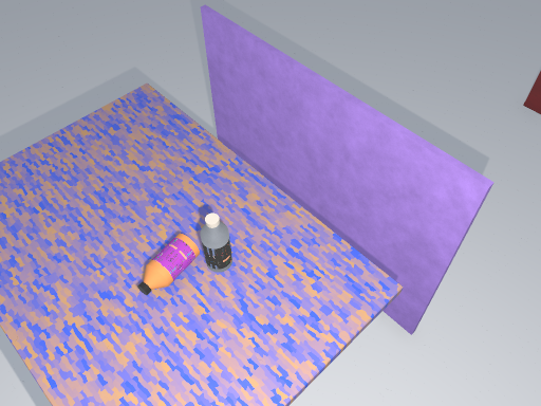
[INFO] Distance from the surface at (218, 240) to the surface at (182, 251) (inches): 4 inches
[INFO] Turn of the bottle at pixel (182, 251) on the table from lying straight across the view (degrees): 53°
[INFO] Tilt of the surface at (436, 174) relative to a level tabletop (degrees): 90°
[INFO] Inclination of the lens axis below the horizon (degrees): 52°
